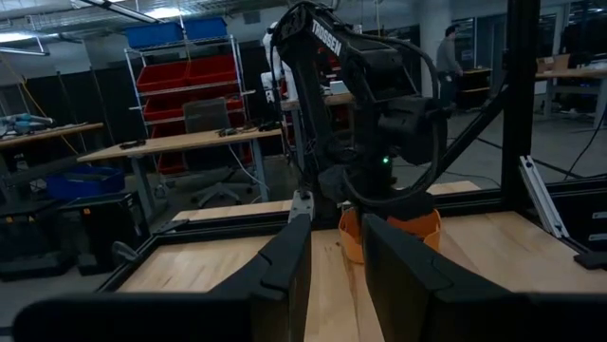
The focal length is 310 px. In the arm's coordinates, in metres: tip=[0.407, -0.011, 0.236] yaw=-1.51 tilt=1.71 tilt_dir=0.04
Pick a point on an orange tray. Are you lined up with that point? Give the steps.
Orange tray: at (424, 226)
Going straight down, the gripper lands: below the picture
Error right in the picture ~ 0.167 m
Error up in the picture ~ 0.367 m
Picture right, in the arm's axes = (cos(yaw), sin(yaw)) = (cos(-1.51), sin(-1.51)) = (0.061, -0.998)
Picture up, in the arm's axes = (-sin(yaw), cos(yaw)) = (0.998, 0.061)
Move = error right * picture right + error up * picture up = 0.167 * (0.061, -0.998) + 0.367 * (0.998, 0.061) = (0.376, -0.144) m
New position = tip + move = (0.407, -0.011) + (0.376, -0.144) = (0.783, -0.155) m
Length of the move = sqrt(0.376**2 + (-0.144)**2) = 0.403 m
Lined up (within 0.02 m)? 0.403 >= 0.02, so no
